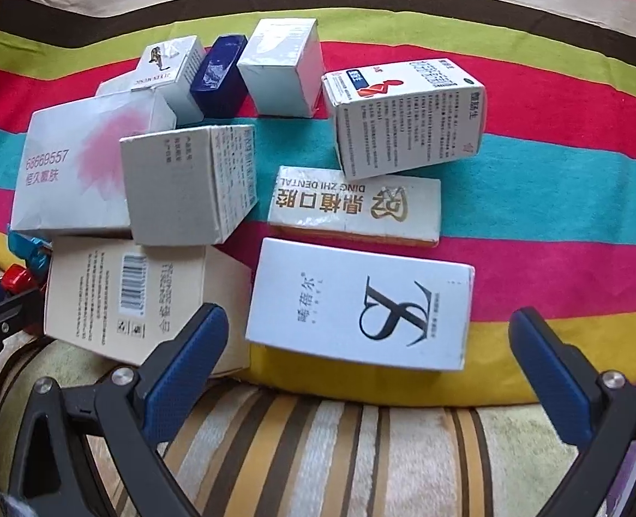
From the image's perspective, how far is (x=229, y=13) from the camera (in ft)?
0.714

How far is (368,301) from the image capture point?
119 millimetres

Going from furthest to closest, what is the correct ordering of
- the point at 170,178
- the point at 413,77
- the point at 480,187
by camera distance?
the point at 480,187
the point at 413,77
the point at 170,178

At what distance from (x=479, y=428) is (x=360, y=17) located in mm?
267

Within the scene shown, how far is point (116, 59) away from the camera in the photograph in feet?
0.749

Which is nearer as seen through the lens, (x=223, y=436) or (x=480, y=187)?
(x=223, y=436)

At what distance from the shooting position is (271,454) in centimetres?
11.8

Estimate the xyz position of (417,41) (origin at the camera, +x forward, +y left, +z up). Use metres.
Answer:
(0.185, -0.064, 0.146)

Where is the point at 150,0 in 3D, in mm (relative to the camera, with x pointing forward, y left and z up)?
(247, 196, 260)

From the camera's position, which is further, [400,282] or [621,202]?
[621,202]

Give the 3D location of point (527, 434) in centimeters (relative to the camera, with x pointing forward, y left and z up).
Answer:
(11.7, -9.0, -8.6)

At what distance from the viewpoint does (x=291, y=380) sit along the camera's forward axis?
0.505 ft

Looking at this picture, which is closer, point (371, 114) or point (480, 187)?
point (371, 114)

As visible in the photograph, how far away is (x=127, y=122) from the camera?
0.122 m

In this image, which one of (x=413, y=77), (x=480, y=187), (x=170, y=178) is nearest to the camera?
(x=170, y=178)

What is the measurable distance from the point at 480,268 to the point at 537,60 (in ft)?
0.541

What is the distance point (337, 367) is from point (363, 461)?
47 mm

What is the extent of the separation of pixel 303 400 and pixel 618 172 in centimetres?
23.1

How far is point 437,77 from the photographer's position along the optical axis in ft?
0.410

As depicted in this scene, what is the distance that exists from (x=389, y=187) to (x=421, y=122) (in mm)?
33

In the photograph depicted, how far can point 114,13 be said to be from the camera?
0.254 m

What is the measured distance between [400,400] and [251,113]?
17.7 centimetres

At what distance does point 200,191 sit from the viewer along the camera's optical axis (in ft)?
0.353
